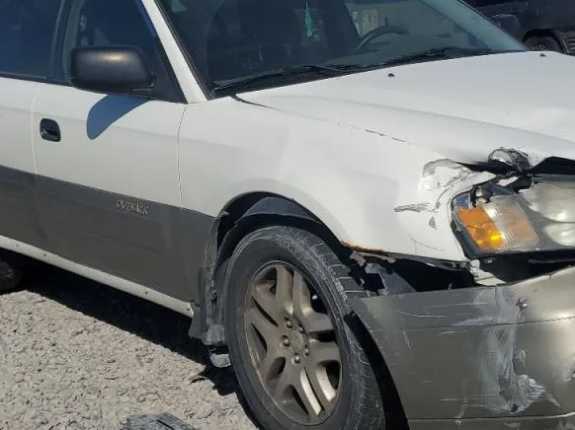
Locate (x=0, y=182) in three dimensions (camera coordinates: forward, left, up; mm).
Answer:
(5331, 1399, 157)

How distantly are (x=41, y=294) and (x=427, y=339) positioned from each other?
11.9 ft

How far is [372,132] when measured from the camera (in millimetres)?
3260

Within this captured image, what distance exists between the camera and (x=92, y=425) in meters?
4.17

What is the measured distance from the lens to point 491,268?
2.90 metres

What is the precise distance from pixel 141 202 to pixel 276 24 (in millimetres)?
897

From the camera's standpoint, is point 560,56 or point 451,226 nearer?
point 451,226

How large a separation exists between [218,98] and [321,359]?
107cm

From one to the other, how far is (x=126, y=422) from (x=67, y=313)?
1697 mm

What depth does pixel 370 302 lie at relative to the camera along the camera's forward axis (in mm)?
3071

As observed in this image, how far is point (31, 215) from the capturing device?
510 cm

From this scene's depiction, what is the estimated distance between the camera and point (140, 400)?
4.36 m

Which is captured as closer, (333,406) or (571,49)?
(333,406)

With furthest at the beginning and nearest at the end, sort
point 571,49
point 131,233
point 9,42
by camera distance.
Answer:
point 571,49 > point 9,42 > point 131,233

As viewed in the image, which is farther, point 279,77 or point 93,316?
point 93,316

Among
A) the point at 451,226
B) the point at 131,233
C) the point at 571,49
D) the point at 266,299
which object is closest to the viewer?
the point at 451,226

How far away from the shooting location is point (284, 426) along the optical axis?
143 inches

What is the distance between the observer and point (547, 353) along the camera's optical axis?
2804mm

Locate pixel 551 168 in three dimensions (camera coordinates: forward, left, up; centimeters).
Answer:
(303, -77, 14)

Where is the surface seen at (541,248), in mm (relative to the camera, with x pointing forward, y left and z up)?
(2861, -698, -91)

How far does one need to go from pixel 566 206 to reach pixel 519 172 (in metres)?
0.17

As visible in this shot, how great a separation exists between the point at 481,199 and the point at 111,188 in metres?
1.91

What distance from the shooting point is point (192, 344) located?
4.97 m
